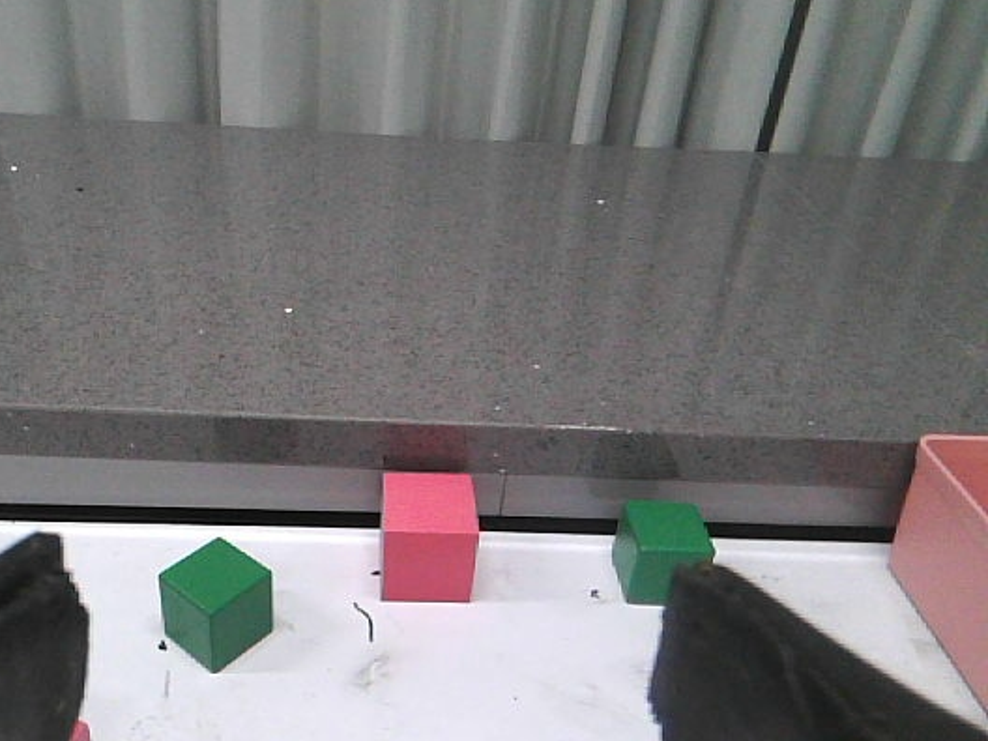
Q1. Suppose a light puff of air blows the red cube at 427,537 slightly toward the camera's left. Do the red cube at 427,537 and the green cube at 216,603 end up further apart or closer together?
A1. Closer together.

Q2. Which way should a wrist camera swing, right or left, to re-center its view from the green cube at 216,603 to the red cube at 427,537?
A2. Right.

